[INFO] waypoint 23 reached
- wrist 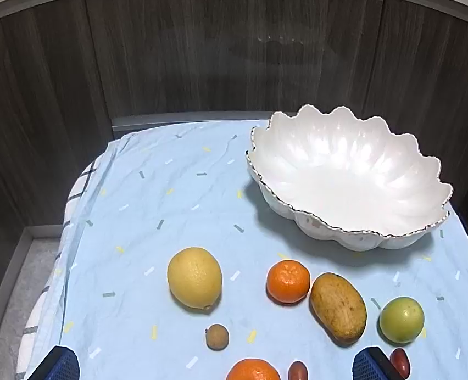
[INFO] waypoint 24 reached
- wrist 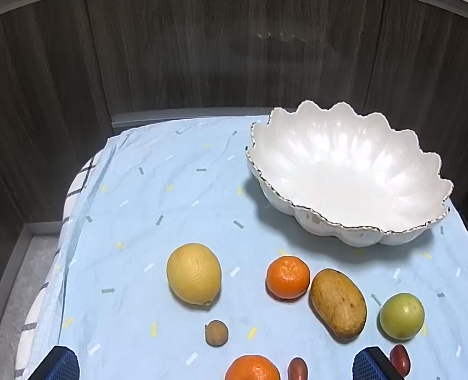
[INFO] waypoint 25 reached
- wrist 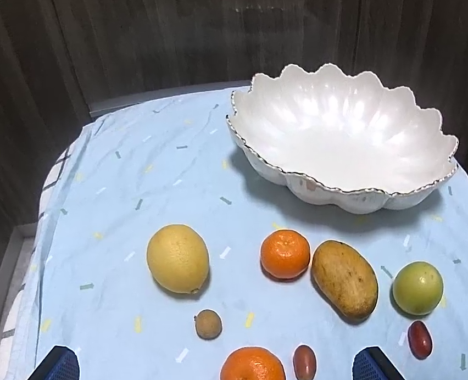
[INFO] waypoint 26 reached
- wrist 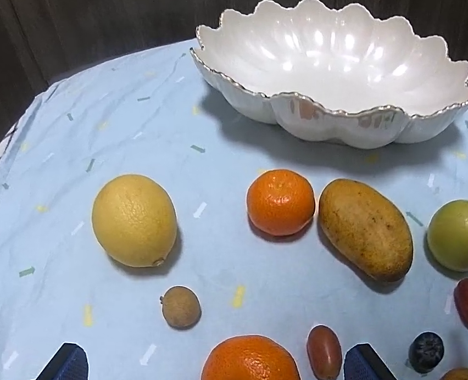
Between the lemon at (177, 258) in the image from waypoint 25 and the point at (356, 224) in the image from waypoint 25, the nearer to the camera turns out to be the lemon at (177, 258) in the image from waypoint 25.
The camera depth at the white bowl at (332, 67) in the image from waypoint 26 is 15.0 in.
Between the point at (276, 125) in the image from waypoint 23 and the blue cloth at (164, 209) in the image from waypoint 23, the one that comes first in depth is the blue cloth at (164, 209) in the image from waypoint 23.
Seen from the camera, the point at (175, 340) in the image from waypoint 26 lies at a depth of 6.9 in.
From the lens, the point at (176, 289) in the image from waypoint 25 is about 10.7 in away.
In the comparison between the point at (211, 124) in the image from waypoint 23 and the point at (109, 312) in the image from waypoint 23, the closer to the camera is the point at (109, 312) in the image from waypoint 23.
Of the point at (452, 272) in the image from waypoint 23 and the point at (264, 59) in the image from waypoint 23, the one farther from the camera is the point at (264, 59) in the image from waypoint 23.
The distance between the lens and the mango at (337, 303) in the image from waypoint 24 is 11.7 in.
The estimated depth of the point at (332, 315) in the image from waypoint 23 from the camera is 11.7 in.
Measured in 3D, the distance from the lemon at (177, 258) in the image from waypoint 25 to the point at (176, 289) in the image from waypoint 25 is 1.1 in.
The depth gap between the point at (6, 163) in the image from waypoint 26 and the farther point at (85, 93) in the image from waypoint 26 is 3.7 in.
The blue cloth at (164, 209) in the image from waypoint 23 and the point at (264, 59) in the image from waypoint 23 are 16.2 in apart.
